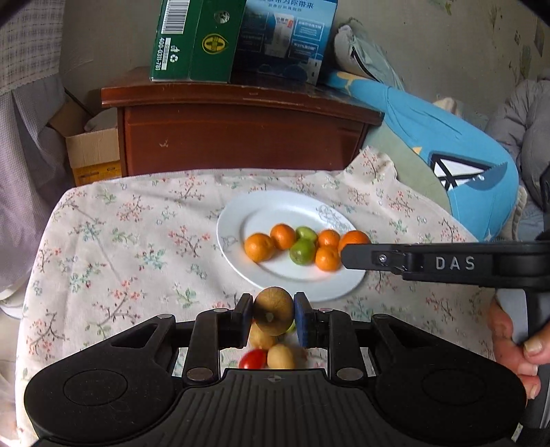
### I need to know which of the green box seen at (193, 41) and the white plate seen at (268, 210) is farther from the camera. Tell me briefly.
That would be the white plate.

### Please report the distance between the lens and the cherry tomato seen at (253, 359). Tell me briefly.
20.0 centimeters or so.

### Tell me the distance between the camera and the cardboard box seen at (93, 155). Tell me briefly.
Roughly 40.0 centimeters from the viewpoint.

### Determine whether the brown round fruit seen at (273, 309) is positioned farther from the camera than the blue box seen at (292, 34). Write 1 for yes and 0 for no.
0

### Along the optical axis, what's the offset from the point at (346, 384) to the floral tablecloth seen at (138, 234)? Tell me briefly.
Roughly 23.9 centimeters farther from the camera.

